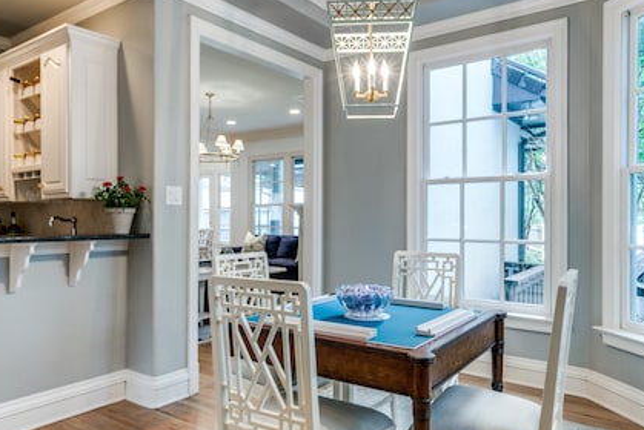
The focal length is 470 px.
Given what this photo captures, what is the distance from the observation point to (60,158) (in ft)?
10.2

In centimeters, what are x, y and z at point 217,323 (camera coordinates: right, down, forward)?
(-34, 36, 157)

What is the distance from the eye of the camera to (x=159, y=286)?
301 centimetres

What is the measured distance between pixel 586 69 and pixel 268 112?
4.98m

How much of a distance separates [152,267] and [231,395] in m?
1.62

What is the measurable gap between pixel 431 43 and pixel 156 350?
3.01 m

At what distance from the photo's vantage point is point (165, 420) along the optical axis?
2.79m

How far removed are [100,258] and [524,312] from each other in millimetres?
2891

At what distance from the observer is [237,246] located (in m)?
8.42

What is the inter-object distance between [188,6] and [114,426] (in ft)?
8.60

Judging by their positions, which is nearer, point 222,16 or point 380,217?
point 222,16

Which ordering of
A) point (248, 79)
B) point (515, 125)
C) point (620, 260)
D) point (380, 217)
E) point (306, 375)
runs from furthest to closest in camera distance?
1. point (248, 79)
2. point (380, 217)
3. point (515, 125)
4. point (620, 260)
5. point (306, 375)

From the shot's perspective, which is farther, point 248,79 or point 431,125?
point 248,79

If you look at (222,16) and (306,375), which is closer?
(306,375)

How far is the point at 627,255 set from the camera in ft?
9.10

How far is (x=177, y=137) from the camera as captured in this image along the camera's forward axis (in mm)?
3116

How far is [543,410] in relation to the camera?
138 centimetres

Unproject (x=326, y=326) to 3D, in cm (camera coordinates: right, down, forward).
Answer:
(2, 42, 179)

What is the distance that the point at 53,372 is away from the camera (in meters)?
2.84

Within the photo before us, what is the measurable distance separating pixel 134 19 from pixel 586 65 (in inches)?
117

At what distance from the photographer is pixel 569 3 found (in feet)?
9.96

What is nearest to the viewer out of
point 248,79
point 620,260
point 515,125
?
point 620,260

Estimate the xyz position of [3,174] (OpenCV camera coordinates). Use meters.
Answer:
(-2.44, -0.32, 3.73)
